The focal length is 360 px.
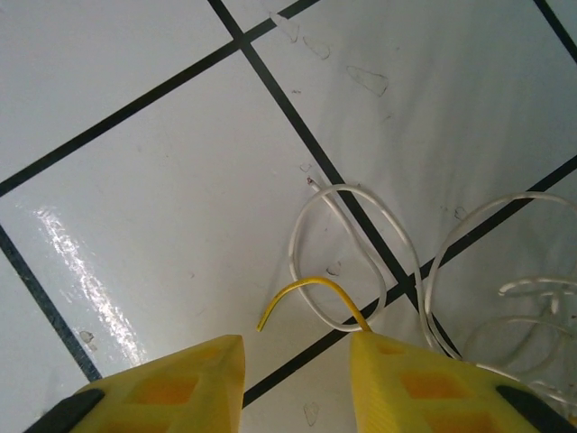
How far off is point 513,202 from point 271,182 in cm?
8.5

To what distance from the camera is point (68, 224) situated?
0.114 m

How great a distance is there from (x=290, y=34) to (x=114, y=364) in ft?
0.406

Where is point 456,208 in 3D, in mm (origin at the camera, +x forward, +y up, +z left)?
(123, 4, -58)

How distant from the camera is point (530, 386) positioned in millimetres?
121

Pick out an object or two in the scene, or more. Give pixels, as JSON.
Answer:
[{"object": "cables", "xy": [293, 256]}]

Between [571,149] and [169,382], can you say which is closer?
[169,382]

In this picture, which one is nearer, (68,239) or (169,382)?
(169,382)

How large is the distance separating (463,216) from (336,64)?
69 millimetres

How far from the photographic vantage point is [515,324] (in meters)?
0.122

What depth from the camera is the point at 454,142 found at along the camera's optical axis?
0.124 meters

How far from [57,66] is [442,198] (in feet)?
0.448

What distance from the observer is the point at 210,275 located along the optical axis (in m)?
0.116

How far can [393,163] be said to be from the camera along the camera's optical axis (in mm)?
122

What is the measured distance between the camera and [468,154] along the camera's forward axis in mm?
124

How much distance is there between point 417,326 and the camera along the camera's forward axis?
0.393ft

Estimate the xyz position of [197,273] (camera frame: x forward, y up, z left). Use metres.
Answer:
(0.116, -0.017, 0.029)
